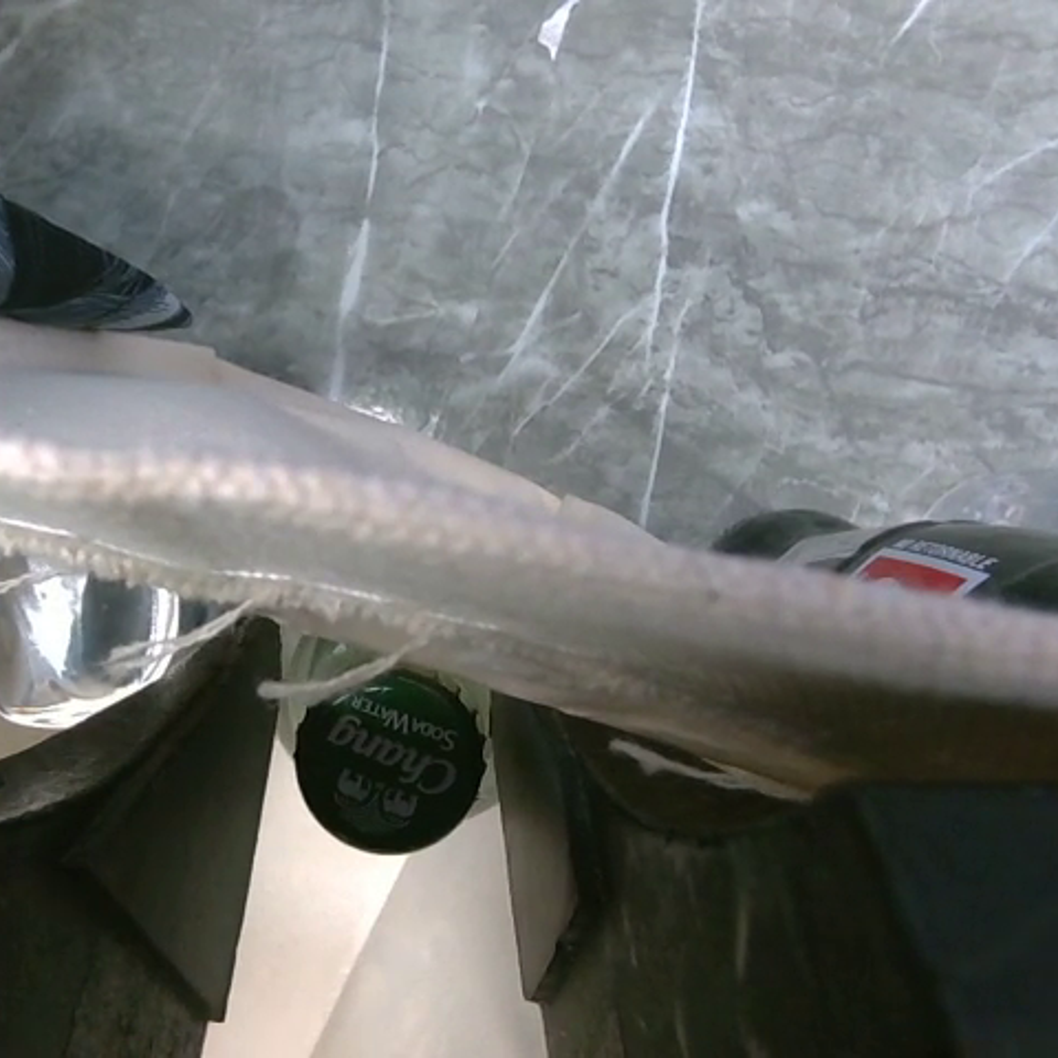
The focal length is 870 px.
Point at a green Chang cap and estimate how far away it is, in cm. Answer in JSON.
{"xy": [391, 765], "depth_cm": 12.4}
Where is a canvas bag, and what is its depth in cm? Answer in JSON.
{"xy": [142, 461], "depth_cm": 7.3}
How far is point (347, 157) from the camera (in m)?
0.286
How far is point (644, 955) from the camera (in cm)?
5.9
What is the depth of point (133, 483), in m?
0.072
